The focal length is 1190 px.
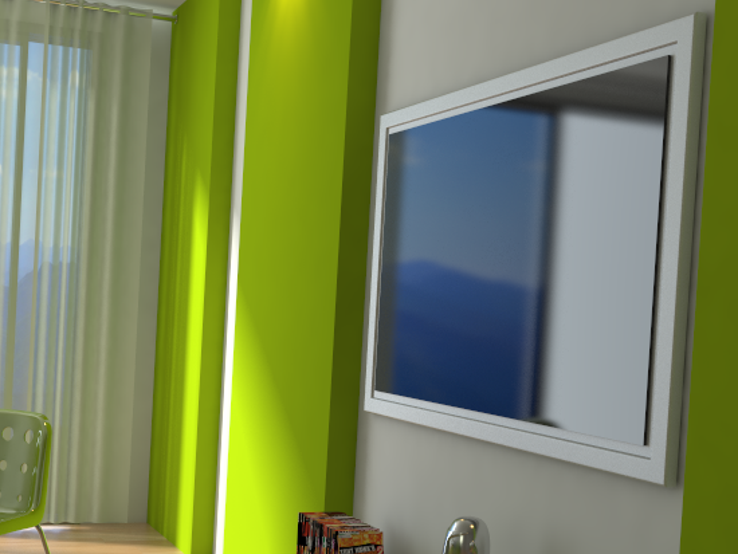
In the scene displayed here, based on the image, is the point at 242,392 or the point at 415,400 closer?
the point at 415,400

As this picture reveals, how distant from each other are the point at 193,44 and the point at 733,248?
13.3ft

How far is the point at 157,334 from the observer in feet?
20.0

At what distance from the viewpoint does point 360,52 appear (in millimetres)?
3891

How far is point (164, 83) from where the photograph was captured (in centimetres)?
617

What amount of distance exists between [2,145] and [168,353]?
1.28m

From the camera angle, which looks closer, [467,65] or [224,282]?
[467,65]

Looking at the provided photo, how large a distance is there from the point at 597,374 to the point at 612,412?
0.32ft

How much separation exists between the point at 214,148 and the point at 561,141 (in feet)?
9.20

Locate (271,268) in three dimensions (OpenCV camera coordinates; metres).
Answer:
(-0.37, -0.03, 4.47)

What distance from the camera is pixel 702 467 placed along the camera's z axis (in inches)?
84.5

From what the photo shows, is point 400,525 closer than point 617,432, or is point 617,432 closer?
point 617,432

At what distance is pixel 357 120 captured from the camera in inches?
153

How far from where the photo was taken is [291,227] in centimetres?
429

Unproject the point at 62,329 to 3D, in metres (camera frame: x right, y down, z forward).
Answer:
(-1.51, 0.26, 5.82)

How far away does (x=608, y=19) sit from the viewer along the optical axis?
8.90 ft

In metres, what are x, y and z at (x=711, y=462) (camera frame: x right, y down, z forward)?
(0.61, 0.33, 2.12)

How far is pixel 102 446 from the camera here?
231 inches

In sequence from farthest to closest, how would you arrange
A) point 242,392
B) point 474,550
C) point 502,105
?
1. point 242,392
2. point 502,105
3. point 474,550

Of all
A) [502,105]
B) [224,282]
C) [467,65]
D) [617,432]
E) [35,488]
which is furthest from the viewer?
[224,282]

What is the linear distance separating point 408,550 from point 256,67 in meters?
2.18

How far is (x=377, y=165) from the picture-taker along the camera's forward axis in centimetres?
386

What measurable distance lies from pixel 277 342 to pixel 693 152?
89.3 inches
